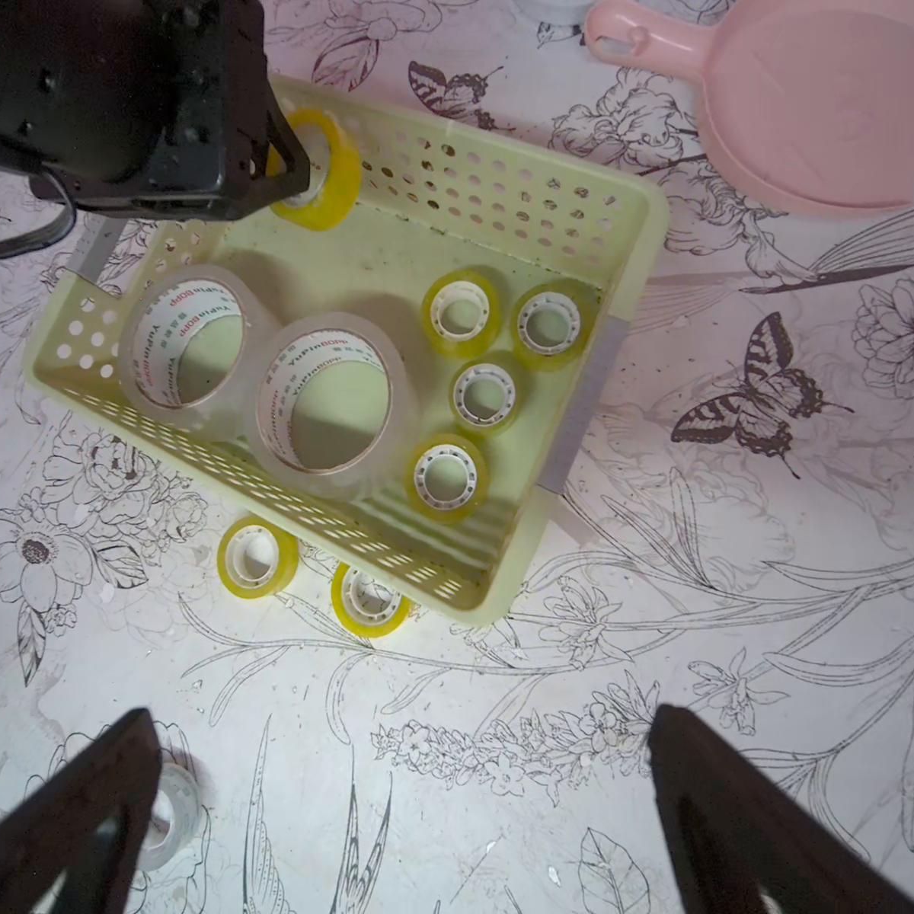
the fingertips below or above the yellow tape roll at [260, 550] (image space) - below
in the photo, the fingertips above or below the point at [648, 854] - above
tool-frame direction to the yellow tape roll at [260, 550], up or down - down
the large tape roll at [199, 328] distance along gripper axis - 30.1 centimeters
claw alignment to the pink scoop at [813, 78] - right: 24.7 centimeters; up: 13.7 centimeters
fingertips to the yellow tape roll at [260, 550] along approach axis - 20.6 centimeters
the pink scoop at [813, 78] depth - 31.4 centimeters
